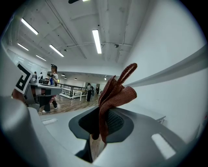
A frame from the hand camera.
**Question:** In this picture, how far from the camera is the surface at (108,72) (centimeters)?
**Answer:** 304.8

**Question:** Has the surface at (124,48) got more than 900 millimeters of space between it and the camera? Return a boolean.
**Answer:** True

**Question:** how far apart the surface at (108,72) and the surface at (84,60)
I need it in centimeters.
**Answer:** 198.3

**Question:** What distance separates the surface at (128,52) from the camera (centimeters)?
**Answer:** 192.1

